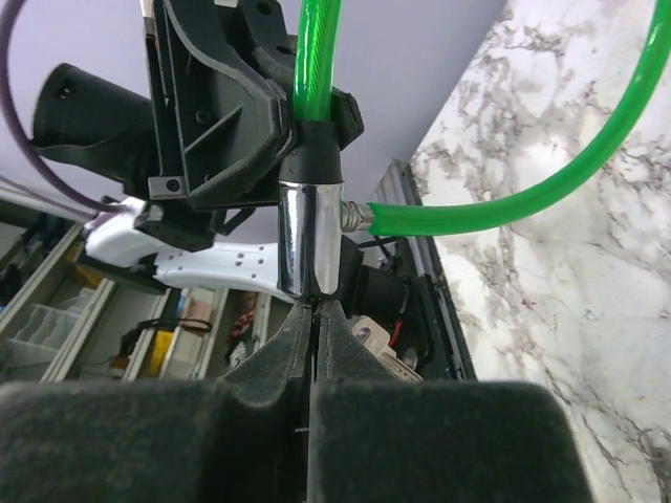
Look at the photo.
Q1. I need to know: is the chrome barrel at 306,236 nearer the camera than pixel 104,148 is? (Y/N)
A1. Y

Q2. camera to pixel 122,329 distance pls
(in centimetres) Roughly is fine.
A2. approx. 226 cm

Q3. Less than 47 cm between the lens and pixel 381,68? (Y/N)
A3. N

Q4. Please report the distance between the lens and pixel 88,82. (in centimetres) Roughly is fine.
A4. approx. 24 cm

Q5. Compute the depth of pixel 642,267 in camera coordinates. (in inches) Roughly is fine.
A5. approx. 10 in

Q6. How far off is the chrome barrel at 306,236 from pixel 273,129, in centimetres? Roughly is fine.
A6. approx. 3 cm

